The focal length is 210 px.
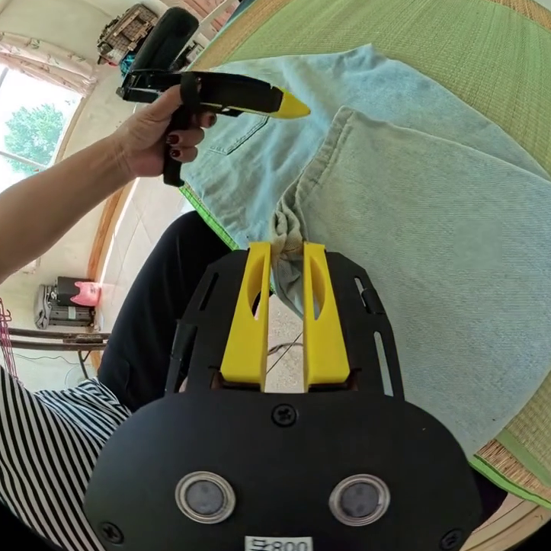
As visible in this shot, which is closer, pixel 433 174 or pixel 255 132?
pixel 433 174

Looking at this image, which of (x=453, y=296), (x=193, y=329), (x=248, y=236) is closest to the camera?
(x=193, y=329)

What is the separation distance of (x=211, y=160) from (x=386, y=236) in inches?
11.40

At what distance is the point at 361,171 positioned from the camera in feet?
0.614

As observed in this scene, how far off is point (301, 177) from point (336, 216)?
5.4cm

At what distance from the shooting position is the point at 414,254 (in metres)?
0.159

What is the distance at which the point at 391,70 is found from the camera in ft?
0.536

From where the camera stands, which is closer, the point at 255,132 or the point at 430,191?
the point at 430,191

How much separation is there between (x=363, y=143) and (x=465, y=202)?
120mm

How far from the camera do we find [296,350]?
2.677 ft

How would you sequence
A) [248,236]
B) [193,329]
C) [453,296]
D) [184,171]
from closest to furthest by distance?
1. [193,329]
2. [453,296]
3. [248,236]
4. [184,171]

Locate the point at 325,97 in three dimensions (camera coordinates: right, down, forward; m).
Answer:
(0.066, -0.237, 0.218)

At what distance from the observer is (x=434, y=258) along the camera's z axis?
0.493ft

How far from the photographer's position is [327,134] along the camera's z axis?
20.0 centimetres

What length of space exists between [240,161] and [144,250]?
1684 mm

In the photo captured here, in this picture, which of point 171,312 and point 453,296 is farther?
point 171,312

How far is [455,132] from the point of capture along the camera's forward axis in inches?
5.31

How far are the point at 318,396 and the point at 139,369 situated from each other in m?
0.296

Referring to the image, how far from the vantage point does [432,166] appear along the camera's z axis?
15.0 centimetres

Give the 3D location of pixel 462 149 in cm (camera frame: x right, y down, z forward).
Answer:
(18.2, -11.6, 13.2)

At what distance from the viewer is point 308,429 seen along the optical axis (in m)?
0.046

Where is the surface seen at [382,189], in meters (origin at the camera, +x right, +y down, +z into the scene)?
(0.102, -0.080, 0.176)

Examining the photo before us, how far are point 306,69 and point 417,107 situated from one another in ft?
0.626
